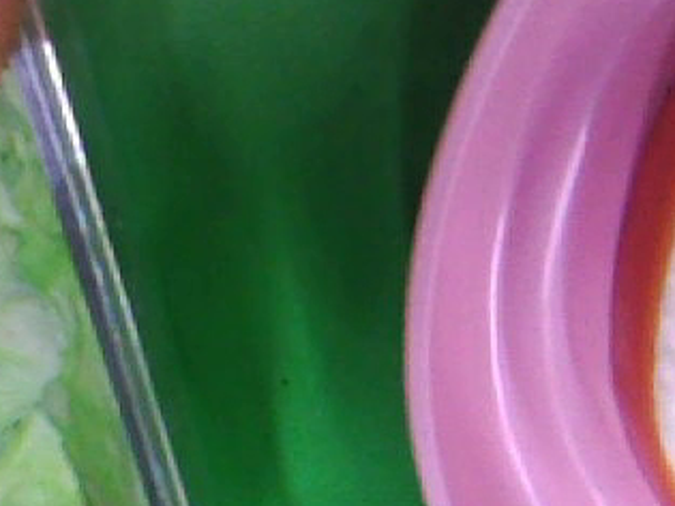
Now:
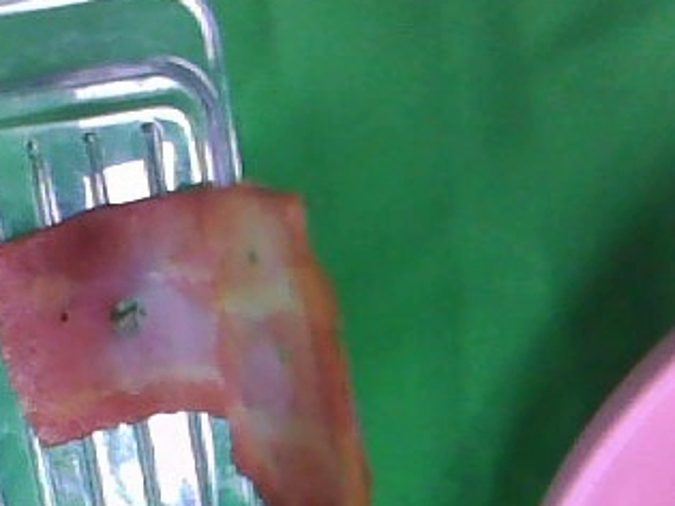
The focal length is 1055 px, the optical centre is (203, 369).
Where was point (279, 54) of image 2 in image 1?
out of view
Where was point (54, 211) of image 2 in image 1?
out of view
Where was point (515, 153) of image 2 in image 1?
out of view
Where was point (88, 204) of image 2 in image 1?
out of view
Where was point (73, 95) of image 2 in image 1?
out of view
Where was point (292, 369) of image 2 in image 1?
out of view
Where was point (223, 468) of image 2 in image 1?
hidden
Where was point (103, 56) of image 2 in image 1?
out of view
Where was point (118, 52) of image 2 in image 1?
out of view
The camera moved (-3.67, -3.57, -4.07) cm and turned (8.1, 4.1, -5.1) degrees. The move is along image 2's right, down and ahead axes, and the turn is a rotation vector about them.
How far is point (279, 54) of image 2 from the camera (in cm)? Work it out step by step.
Same point in image 1: out of view, so can't triangulate
Depth by eye ≈ 19.5 cm
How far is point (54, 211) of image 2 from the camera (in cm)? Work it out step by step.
Same point in image 1: out of view, so can't triangulate
Depth by eye ≈ 20.5 cm
